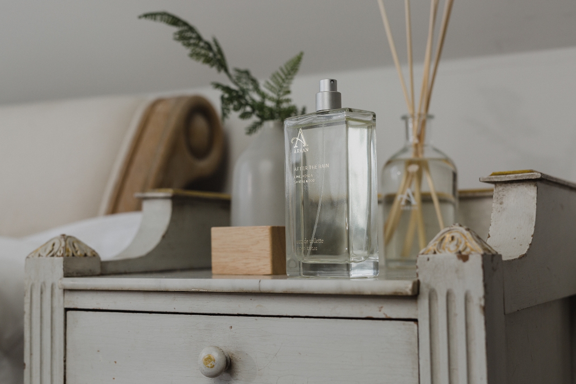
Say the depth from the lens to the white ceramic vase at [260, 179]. The white ceramic vase at [260, 179] sits about 30.9 inches away.
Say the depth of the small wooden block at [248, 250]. The small wooden block at [248, 250] sits about 27.6 inches away.
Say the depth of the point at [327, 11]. The point at [327, 11] sits about 39.4 inches away.
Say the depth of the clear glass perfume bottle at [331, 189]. The clear glass perfume bottle at [331, 189] sits about 24.8 inches away.
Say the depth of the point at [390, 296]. The point at [390, 296] sits about 22.3 inches away.
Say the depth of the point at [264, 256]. The point at [264, 256] sits about 27.2 inches away.
